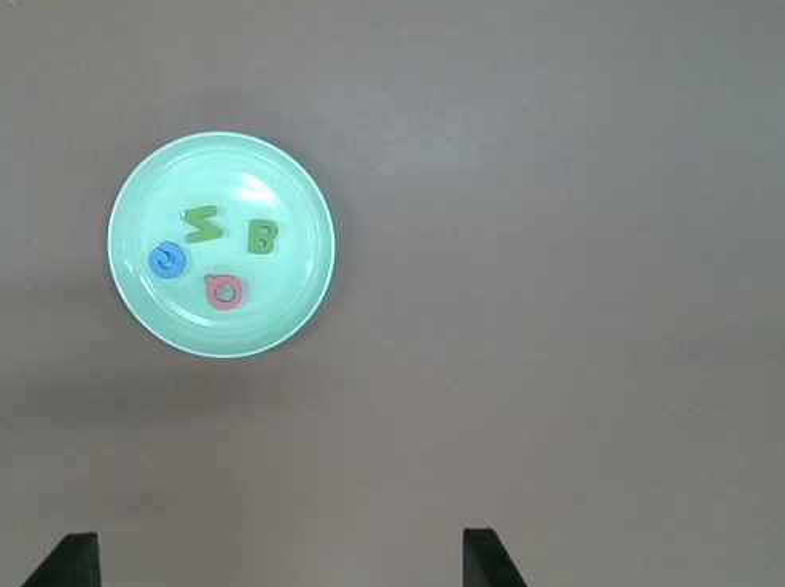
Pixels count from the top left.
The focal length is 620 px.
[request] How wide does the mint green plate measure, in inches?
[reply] That'd be about 8 inches.
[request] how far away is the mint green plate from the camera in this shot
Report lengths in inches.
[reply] Maybe 22 inches.
